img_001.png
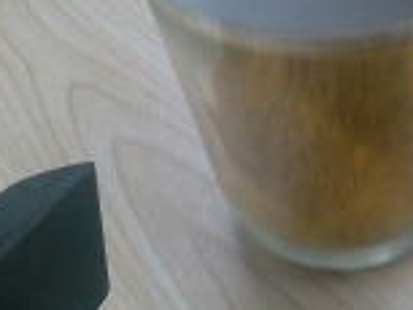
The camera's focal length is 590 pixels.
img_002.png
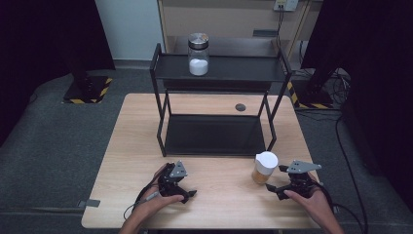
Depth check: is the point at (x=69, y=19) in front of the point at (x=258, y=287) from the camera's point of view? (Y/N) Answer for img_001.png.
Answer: N.
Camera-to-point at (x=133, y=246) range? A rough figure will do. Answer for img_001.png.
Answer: 0.16 meters.
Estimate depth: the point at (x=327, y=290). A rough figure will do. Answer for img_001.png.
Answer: 0.15 meters.
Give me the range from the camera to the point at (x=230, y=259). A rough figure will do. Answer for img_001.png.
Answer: 0.16 meters.
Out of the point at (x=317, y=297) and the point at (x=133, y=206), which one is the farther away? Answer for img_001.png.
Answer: The point at (x=133, y=206).
